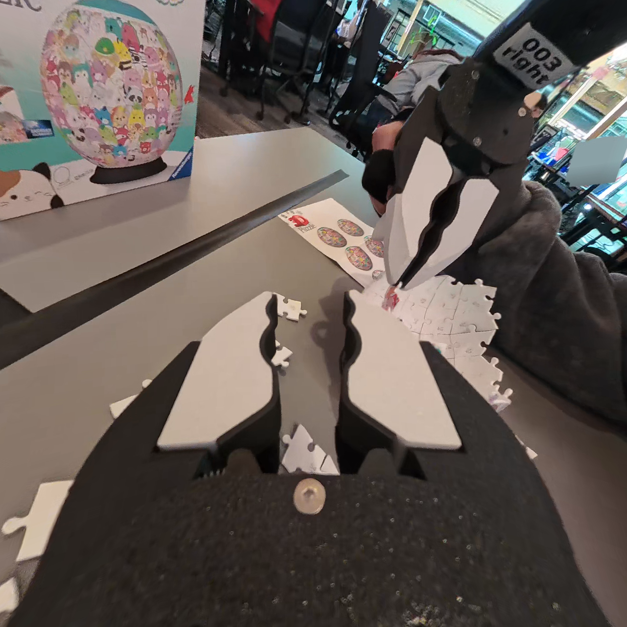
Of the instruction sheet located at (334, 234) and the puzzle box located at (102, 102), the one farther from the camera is the instruction sheet.
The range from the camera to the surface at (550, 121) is 458.2 cm.
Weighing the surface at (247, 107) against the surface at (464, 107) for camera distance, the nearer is the surface at (464, 107).
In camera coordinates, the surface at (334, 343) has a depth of 25.8 cm.
